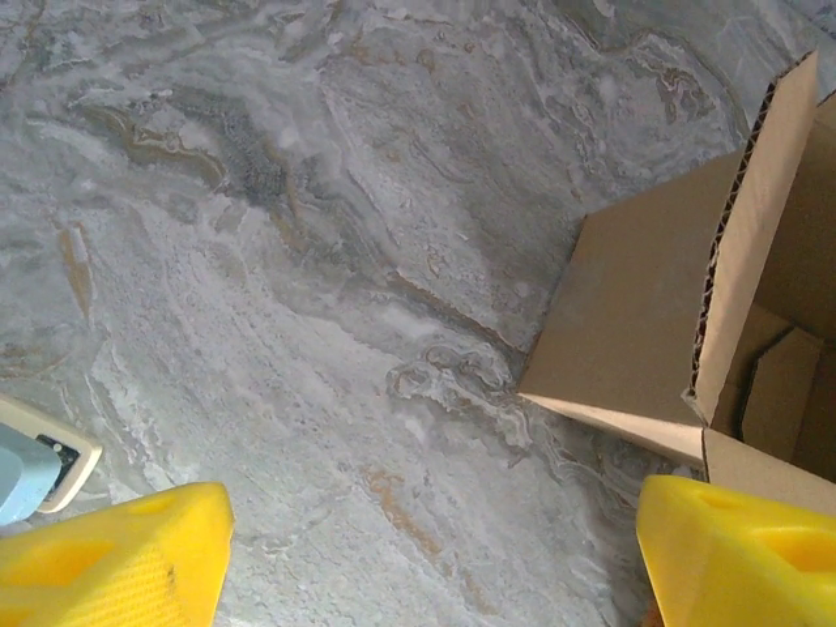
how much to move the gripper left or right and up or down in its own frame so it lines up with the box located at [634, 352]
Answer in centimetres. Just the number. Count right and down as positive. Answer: (9.2, 4.3)
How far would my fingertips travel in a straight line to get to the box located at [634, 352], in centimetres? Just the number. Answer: 16.8
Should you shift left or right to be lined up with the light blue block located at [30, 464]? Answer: left
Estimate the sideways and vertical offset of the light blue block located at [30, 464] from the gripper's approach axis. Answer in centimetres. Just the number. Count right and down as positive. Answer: (-16.5, 7.4)
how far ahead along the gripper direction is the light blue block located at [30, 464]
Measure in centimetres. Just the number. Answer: 9.1
